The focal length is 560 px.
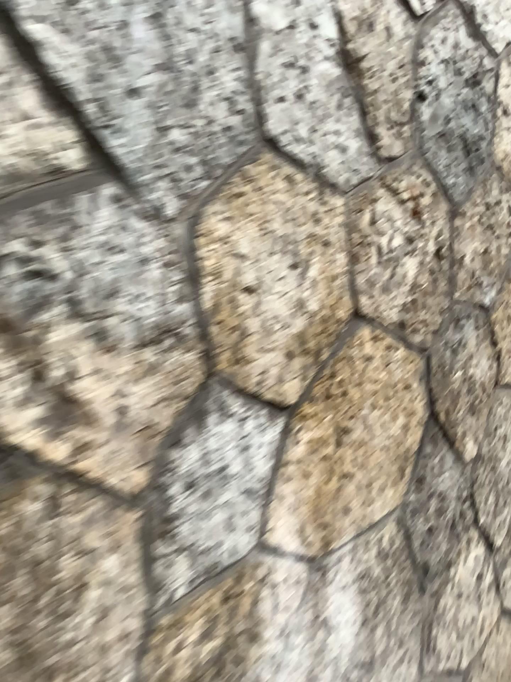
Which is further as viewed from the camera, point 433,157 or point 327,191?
point 433,157

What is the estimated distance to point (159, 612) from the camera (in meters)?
0.85

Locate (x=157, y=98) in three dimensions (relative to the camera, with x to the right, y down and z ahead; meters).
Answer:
(-0.14, -0.33, 0.79)

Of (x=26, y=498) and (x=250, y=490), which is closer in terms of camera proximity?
(x=26, y=498)

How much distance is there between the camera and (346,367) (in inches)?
44.1

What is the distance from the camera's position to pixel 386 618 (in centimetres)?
129

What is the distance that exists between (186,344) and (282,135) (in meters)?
0.39

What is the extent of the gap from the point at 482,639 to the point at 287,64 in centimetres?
165

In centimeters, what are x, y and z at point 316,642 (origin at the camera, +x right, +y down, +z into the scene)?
(12, 61, 112)

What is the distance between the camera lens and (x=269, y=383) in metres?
0.97

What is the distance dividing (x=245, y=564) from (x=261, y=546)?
43 mm

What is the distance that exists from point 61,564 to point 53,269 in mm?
381

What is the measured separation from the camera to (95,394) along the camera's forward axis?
2.47 feet

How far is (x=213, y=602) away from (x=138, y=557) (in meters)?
0.19

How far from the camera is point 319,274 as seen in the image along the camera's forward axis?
1040mm

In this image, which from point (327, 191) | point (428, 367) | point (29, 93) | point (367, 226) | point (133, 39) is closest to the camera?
point (29, 93)

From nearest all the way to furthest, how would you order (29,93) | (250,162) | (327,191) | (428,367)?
1. (29,93)
2. (250,162)
3. (327,191)
4. (428,367)

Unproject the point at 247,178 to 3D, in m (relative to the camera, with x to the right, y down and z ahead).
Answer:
(-0.01, -0.25, 0.91)

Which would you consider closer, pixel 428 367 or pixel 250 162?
pixel 250 162

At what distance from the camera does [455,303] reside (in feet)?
4.55

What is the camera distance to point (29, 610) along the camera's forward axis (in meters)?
0.71

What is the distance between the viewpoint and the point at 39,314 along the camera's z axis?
0.69 metres

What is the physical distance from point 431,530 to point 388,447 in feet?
1.03
